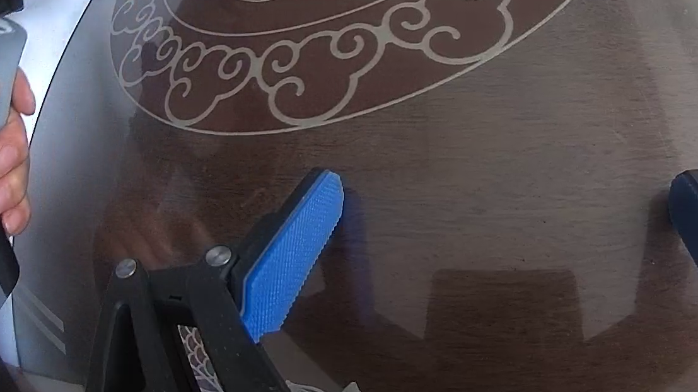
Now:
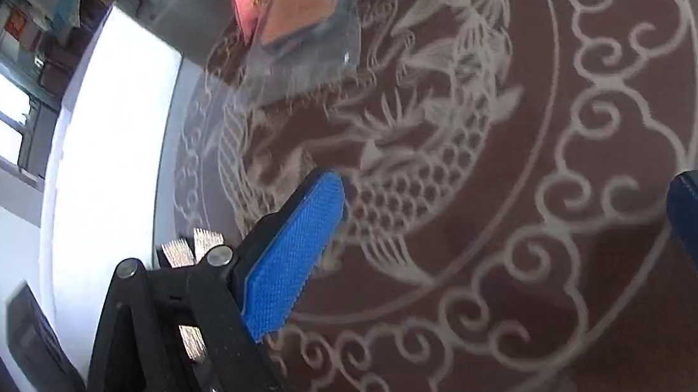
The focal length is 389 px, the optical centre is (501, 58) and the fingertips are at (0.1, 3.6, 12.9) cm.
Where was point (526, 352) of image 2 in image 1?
[454, 51]
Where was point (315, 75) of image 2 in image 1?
out of view
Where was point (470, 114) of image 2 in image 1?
out of view
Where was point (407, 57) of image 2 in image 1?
out of view
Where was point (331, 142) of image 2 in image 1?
out of view
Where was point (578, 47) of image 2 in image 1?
out of view
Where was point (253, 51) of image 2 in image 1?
out of view
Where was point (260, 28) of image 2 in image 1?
out of view
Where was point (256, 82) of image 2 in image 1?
out of view
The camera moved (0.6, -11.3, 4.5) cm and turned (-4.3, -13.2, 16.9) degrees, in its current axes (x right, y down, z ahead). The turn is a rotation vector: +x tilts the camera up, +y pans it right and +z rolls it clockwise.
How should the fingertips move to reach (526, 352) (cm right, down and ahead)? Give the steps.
In image 1: (454, 51)
Lens distortion: too large to triangulate
Depth by eye ≈ 10.3 cm
Right of the camera ≈ 0.8 cm
Down from the camera ≈ 9.9 cm
Offset = (right, down, depth) − fingertips = (0.8, 9.9, 10.3) − (0.1, 3.6, 12.9) = (0.7, 6.3, -2.6) cm
Is that point where the fingertips would close? no
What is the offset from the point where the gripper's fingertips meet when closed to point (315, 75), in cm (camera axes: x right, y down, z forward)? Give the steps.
In image 1: out of view, so can't triangulate
Depth by eye ≈ 19.3 cm
Right of the camera ≈ -10.1 cm
Down from the camera ≈ 1.0 cm
Offset = (right, down, depth) − fingertips = (-10.1, 1.0, 19.3) − (0.1, 3.6, 12.9) = (-10.2, -2.6, 6.4) cm
Is that point where the fingertips would close? no
